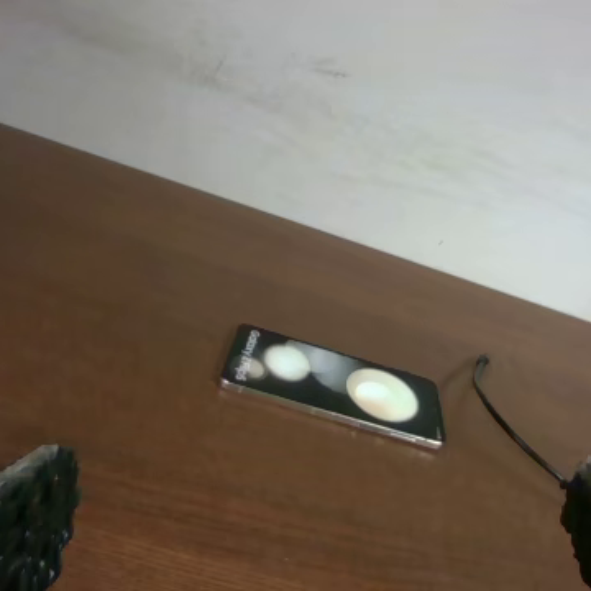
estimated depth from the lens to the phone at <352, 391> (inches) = 15
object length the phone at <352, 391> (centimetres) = 16
